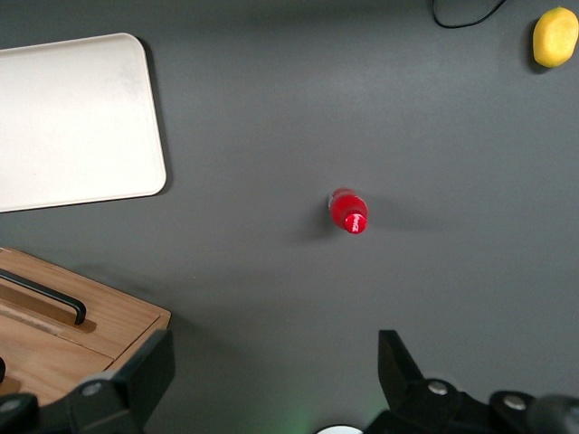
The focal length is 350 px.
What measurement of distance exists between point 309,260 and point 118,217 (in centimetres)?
35.6

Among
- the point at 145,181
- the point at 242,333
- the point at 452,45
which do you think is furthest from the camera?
the point at 242,333

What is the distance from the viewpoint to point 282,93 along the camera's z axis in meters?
0.58

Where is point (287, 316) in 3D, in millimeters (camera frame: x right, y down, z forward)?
(-12, 185, 654)

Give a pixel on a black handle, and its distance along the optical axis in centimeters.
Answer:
(49, 291), 53.4 centimeters

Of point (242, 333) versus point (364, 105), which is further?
point (242, 333)

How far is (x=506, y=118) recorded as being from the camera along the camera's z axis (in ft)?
1.89

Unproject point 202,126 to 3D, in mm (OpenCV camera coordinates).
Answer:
(-157, -157, 597)

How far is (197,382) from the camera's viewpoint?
27.00 inches

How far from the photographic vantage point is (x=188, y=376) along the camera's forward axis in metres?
0.69

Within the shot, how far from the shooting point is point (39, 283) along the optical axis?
1.919 feet

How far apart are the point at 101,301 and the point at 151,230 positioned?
14.9 centimetres

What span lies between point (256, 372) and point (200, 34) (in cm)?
61.9

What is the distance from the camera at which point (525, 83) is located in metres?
0.56

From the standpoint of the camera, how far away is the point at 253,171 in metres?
0.61

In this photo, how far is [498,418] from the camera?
3.38 inches

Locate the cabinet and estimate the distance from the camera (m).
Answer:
(118, 321), 0.576 m

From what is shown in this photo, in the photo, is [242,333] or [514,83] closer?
[514,83]

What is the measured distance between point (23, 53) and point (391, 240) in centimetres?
70.6
